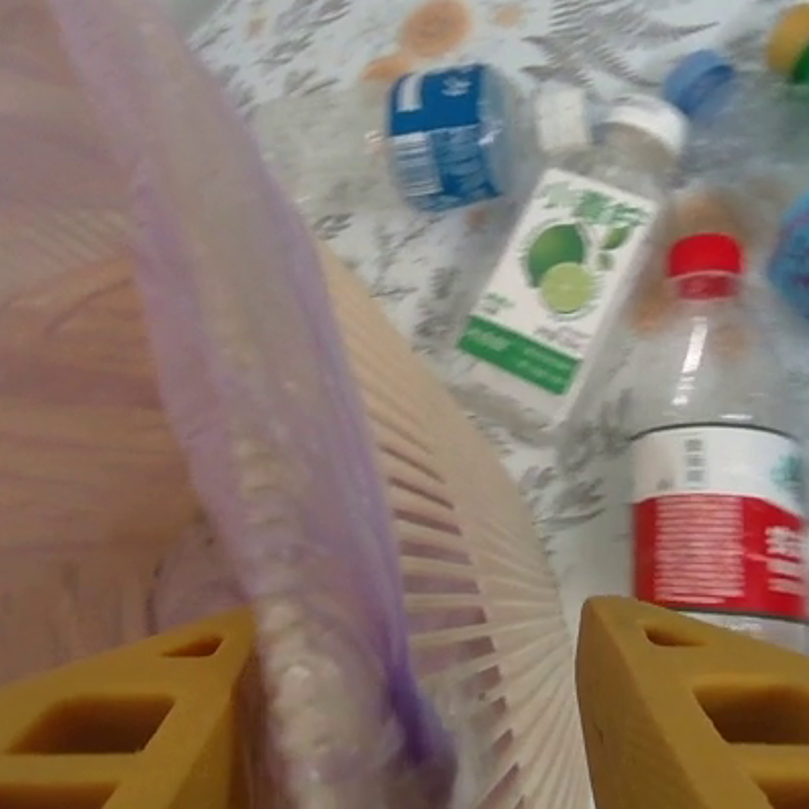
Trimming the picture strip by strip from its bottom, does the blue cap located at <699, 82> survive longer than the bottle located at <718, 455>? Yes.
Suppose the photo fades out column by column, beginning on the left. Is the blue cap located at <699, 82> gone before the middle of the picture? No.
